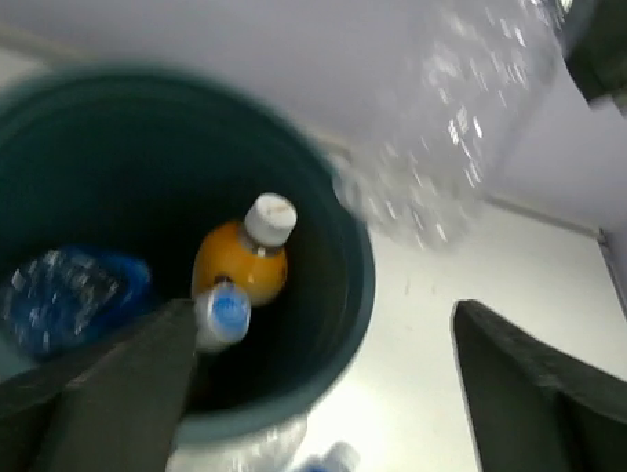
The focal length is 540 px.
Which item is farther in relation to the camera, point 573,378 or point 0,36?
point 0,36

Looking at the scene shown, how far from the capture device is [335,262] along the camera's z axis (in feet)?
1.133

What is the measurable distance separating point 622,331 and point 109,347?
0.915 metres

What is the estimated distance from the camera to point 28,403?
0.079m

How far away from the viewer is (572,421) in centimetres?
7.0

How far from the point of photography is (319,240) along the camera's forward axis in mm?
360

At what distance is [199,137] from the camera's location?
1.215ft

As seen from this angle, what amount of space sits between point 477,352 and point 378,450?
0.458 meters

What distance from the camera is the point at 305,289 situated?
366 millimetres

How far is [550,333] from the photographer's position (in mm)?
750

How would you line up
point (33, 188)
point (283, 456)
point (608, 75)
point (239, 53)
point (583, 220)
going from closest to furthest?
point (608, 75), point (33, 188), point (283, 456), point (239, 53), point (583, 220)

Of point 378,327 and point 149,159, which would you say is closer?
point 149,159

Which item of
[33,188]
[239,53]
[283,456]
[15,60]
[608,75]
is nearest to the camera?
[608,75]

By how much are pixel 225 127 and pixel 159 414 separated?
0.269 meters

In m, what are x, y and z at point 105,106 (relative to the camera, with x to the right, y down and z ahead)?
(-0.124, -0.077, 0.331)

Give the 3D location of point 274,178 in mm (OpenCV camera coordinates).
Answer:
(-26, -39, 377)

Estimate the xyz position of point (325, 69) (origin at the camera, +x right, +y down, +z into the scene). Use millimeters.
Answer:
(16, -206, 676)

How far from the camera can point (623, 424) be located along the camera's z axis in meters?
0.060

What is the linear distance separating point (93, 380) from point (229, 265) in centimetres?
26.2

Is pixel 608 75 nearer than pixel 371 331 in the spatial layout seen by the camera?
Yes

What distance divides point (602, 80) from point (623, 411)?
0.721 ft

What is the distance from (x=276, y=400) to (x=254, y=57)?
1.635ft

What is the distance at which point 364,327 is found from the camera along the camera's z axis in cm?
30.5
